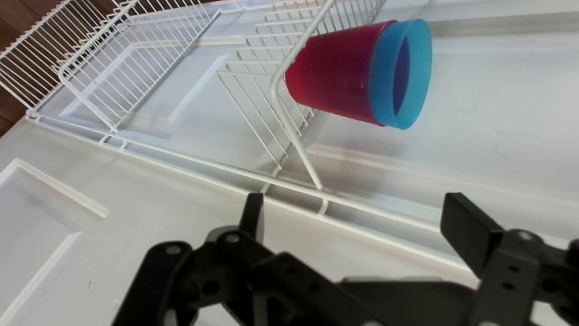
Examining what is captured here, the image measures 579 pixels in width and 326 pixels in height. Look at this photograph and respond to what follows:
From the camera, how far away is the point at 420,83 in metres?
0.249

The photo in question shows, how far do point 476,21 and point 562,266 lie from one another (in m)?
0.292

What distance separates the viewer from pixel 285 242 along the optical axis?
269mm

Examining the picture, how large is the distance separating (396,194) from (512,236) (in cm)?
14.2

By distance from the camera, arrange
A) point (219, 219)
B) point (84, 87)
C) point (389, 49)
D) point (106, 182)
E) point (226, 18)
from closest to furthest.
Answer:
1. point (389, 49)
2. point (219, 219)
3. point (106, 182)
4. point (226, 18)
5. point (84, 87)

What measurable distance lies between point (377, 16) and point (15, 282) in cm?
54.5

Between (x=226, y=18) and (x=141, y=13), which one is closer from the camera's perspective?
(x=226, y=18)

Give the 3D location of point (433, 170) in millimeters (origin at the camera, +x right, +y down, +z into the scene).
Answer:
(109, 4, 257)

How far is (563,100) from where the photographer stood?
24.6 cm

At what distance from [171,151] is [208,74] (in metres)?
0.151

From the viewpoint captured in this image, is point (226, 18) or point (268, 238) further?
point (226, 18)

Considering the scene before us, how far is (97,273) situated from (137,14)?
0.683 metres

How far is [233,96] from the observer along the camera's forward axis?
0.432 metres

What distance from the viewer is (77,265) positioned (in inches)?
14.65

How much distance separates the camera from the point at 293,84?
0.914 ft

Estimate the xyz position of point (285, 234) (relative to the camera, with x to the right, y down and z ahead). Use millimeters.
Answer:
(-5, 57, 273)

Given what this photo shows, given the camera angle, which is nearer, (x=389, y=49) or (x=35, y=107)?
(x=389, y=49)

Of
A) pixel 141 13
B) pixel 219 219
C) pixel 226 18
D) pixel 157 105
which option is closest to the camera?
pixel 219 219

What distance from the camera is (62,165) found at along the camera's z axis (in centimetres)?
53.4

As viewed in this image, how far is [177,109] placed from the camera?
18.87 inches

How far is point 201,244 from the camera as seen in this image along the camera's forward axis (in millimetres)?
308

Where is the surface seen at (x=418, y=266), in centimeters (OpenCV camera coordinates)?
(8.3, 6.6, 21.8)

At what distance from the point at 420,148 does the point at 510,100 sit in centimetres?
7.8
